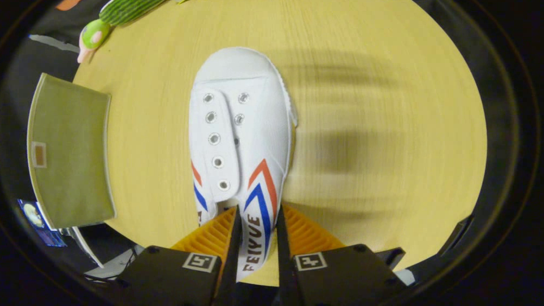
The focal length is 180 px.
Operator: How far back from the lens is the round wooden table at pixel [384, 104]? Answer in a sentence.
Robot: It's about 13.8 cm away.
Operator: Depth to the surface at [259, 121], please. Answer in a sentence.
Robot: The depth is 12.1 cm.
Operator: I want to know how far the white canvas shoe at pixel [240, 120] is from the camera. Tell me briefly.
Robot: 12.4 cm, roughly.
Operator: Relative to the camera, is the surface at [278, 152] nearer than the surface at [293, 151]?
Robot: yes
